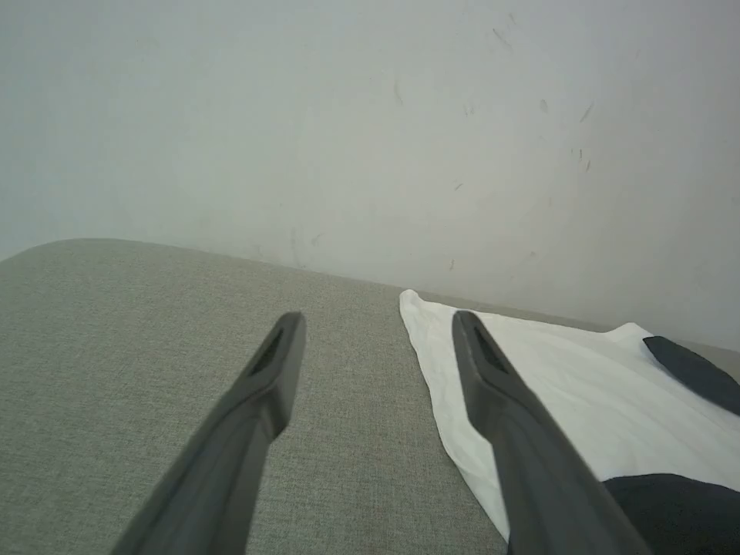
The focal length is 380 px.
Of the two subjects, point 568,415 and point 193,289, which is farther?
point 193,289

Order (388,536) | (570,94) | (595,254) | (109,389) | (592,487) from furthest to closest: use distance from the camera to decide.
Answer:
1. (595,254)
2. (570,94)
3. (109,389)
4. (388,536)
5. (592,487)

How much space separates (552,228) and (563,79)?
218mm

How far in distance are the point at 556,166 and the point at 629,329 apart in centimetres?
25.1

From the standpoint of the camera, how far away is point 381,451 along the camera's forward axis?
257 mm

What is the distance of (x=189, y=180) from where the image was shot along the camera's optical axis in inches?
23.22

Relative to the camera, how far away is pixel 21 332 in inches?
12.36

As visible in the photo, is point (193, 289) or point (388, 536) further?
point (193, 289)

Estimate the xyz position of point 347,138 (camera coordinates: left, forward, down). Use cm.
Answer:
(3.4, 54.8, -20.1)

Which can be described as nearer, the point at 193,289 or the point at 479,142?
the point at 193,289

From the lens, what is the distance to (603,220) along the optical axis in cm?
58.4

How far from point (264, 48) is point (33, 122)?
369 mm

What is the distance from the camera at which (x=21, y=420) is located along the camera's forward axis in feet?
0.79

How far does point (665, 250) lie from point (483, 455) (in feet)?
1.84

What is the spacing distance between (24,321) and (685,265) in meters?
0.88

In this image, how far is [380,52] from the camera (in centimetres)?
49.4

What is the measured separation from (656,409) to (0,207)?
0.95 m

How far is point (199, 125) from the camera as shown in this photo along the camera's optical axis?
55.1 centimetres

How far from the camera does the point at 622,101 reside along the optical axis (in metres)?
0.50

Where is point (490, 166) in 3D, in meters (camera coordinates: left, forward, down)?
(-0.178, 0.555, -0.164)

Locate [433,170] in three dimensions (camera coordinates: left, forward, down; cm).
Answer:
(-9.4, 56.3, -15.9)

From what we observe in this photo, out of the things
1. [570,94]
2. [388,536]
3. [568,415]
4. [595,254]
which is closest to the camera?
[388,536]

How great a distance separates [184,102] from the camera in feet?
1.77
